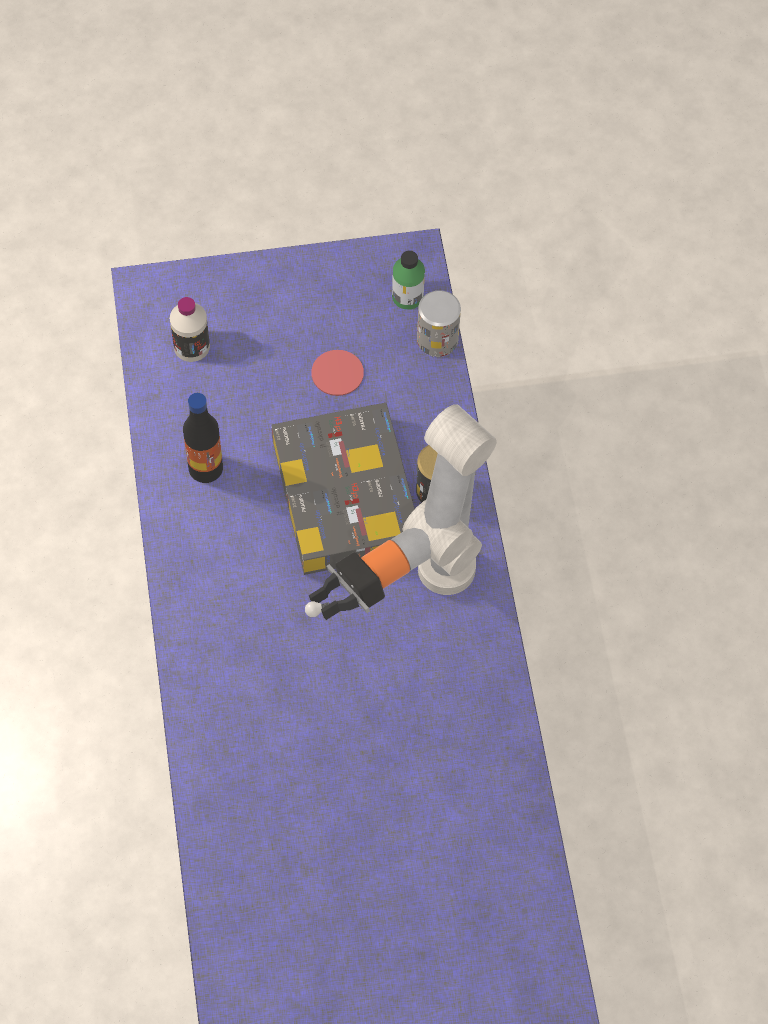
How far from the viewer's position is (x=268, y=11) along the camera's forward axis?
499.7 cm

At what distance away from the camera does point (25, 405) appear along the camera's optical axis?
14.783 feet

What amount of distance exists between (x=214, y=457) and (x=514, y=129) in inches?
61.61

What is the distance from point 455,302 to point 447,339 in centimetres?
6.9

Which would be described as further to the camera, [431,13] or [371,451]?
[431,13]

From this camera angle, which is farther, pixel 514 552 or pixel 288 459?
pixel 514 552

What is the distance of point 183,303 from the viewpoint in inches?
145.33

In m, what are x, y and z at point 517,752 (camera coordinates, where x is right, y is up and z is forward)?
(0.216, -0.390, 3.470)

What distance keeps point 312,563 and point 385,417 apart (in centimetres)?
29.7

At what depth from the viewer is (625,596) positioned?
14.177 feet

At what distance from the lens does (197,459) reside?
3614mm

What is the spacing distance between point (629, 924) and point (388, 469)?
1029 mm

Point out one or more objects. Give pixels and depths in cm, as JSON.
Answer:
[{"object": "coaster", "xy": [337, 372], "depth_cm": 378.8}, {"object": "can", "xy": [438, 323], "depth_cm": 371.3}]

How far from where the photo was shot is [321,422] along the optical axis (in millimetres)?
3679

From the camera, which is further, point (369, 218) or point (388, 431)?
point (369, 218)

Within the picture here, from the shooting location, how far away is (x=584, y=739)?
164.55 inches

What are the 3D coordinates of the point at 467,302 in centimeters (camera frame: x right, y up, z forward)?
(18.1, 45.4, 463.7)

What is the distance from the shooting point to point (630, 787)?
413.6 centimetres
